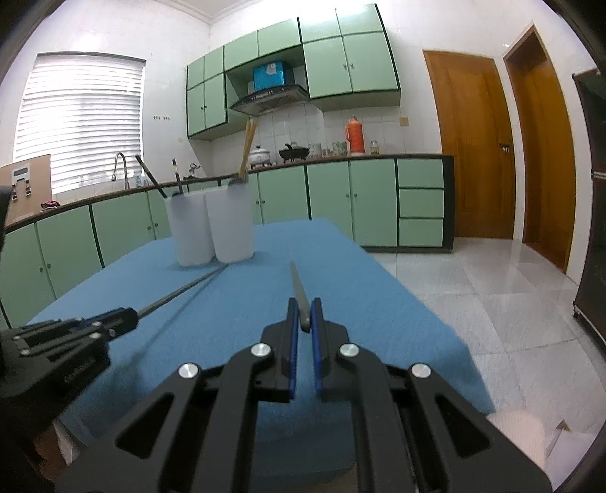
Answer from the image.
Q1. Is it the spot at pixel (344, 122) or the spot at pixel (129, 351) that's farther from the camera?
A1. the spot at pixel (344, 122)

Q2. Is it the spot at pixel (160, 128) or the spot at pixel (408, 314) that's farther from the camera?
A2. the spot at pixel (160, 128)

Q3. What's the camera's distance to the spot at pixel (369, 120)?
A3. approximately 6.5 feet

